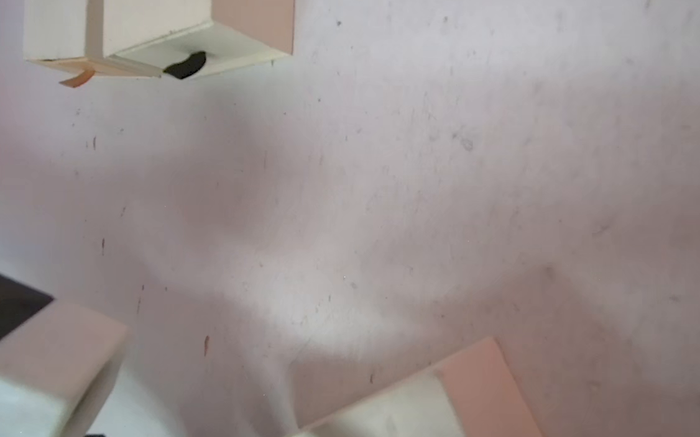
Roughly how far is the surface at 74,351 from the surface at 685,396 in the actual scene?
Approx. 14.6 cm.

How far does the surface at 307,67 lie from the point of view of this shot?
Approx. 16.7 cm.

Is the surface at 327,234 more in the foreground than the surface at 58,164? True or false?
True.

What's the camera's distance to the surface at 685,396?
Approx. 8.8 cm.

Tell me which of the surface at 74,351 and the surface at 193,26 sits nearer to the lens.
The surface at 74,351.

How far off is the surface at 518,103 from whoever took this picture?
Approx. 11.3 cm.

